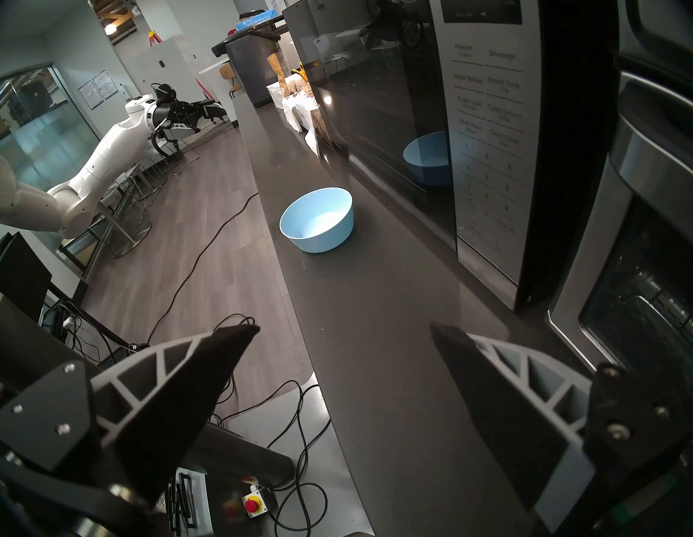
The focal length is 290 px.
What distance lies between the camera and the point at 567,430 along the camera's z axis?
0.053m

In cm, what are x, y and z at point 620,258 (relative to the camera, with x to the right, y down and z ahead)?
(14.7, -0.4, 13.2)

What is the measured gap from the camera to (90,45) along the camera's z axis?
9.528ft

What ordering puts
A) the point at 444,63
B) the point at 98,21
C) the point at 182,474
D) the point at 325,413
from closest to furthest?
the point at 444,63, the point at 182,474, the point at 325,413, the point at 98,21

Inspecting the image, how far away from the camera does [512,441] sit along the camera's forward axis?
6.8 centimetres

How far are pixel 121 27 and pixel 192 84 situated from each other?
1516 millimetres

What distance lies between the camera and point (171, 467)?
6.6 cm

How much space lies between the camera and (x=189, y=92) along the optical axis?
3949mm

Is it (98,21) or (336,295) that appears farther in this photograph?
(98,21)

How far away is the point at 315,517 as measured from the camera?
32.16 inches

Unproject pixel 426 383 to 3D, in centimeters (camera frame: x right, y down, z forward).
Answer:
(7.6, 10.8, 26.6)

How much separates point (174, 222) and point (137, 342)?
1.470 metres

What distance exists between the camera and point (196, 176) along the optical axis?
137.86 inches

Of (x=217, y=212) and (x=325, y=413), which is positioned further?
(x=217, y=212)

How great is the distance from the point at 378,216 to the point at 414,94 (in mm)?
224

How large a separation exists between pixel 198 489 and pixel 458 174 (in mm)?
1007

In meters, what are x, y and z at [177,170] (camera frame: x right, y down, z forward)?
(-2.569, -1.471, 4.033)

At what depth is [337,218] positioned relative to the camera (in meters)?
0.474

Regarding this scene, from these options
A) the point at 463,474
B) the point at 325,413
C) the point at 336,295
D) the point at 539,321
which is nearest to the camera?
the point at 463,474

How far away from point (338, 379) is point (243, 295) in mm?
1560

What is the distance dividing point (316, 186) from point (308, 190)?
18 mm

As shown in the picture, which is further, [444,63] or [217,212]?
[217,212]

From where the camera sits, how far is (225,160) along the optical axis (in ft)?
11.593
